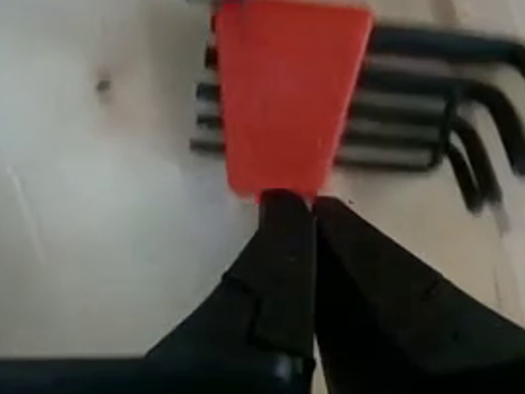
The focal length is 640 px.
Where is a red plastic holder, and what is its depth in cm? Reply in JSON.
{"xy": [290, 42], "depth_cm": 11.4}
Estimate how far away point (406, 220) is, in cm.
11.4
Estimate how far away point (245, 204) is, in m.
0.12
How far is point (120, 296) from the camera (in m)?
0.11
